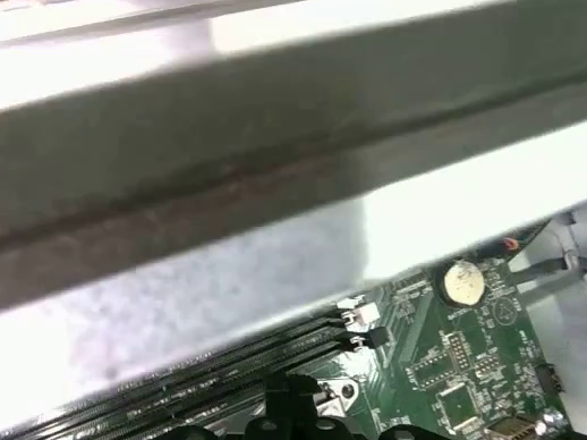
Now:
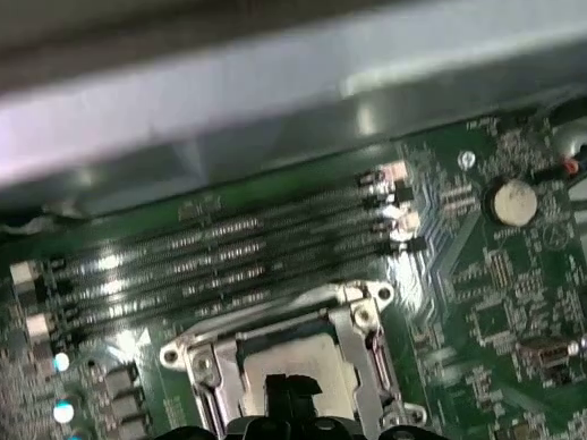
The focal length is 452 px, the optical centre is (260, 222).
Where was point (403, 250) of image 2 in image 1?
[364, 343]
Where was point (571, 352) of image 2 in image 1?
[539, 432]
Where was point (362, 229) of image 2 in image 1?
[319, 325]
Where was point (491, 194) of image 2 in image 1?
[440, 276]
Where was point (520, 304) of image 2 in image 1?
[482, 385]
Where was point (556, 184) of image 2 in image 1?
[498, 260]
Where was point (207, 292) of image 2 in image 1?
[156, 412]
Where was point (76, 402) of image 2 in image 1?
out of view
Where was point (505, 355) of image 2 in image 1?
out of view
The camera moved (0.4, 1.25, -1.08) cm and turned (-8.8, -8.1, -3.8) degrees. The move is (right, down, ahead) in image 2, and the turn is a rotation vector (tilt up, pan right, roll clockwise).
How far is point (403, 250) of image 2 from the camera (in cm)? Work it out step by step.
In image 1: (364, 343)
Lens distortion: small
Corrected for the turn = (364, 343) rotated by (8.8, 8.1, 3.8) degrees = (424, 283)
Shift in y = 283 − 250 = 33 px
Pixels from centre = 283 − 222 = 61 px
Depth = (focal length × move down − pixels from centre × move ahead) / shift = (452 × 1.25 − 61 × (-1.08)) / 33 = (565 − (-65.88)) / 33 = 630.88 / 33 = 19.1 cm
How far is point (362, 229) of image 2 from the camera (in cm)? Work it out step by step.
In image 1: (319, 325)
Lens distortion: small
Corrected for the turn = (319, 325) rotated by (8.8, 8.1, 3.8) degrees = (379, 261)
Shift in y = 261 − 229 = 32 px
Pixels from centre = 261 − 222 = 39 px
Depth = (focal length × move down − pixels from centre × move ahead) / shift = (452 × 1.25 − 39 × (-1.08)) / 32 = (565 − (-42.12)) / 32 = 607.12 / 32 = 19.0 cm
